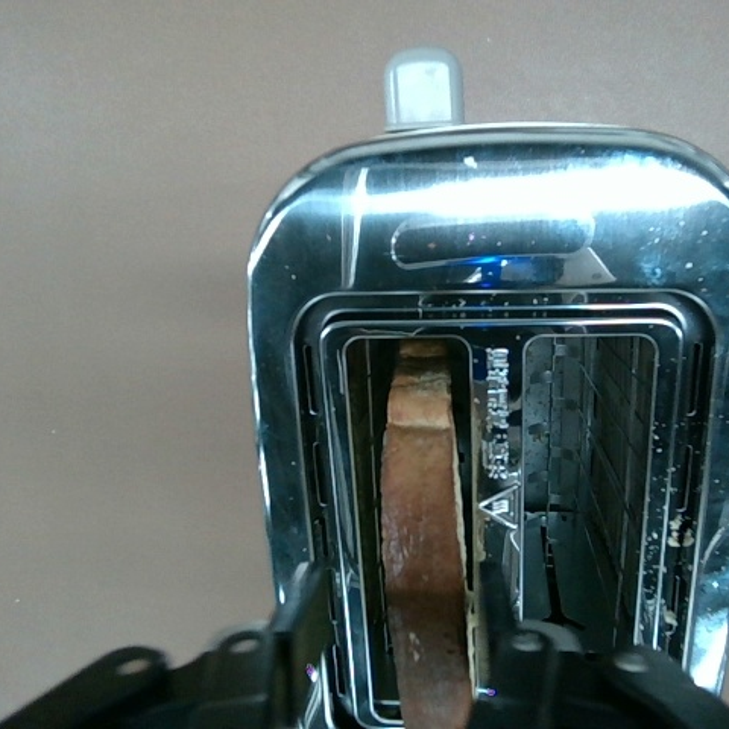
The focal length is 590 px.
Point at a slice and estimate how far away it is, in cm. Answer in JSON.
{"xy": [424, 555], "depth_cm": 14.0}
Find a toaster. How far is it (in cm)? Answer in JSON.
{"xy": [582, 261], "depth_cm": 15.6}
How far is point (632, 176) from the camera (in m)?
0.151
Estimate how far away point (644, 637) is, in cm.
19.1
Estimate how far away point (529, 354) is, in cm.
17.3
